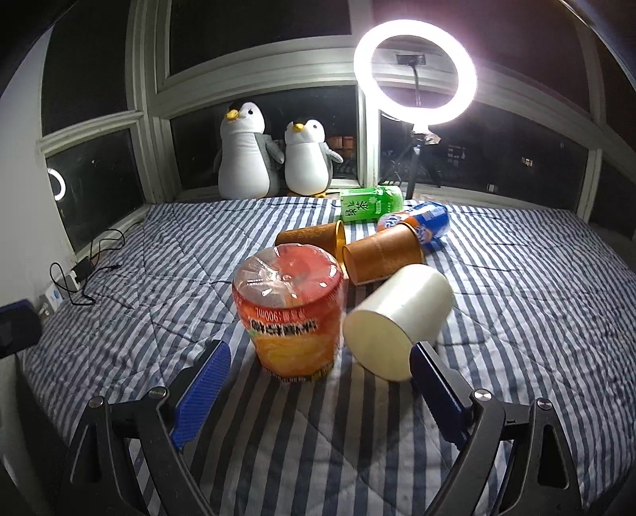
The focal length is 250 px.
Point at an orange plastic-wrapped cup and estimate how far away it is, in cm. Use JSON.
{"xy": [292, 310], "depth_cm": 15.8}
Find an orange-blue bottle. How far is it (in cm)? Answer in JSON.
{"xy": [423, 222], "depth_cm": 34.7}
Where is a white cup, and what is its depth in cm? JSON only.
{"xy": [398, 318], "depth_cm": 17.4}
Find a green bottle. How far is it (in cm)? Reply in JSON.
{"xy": [372, 205], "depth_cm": 45.5}
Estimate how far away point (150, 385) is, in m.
0.197
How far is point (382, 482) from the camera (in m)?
0.130
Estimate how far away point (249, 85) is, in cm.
52.1
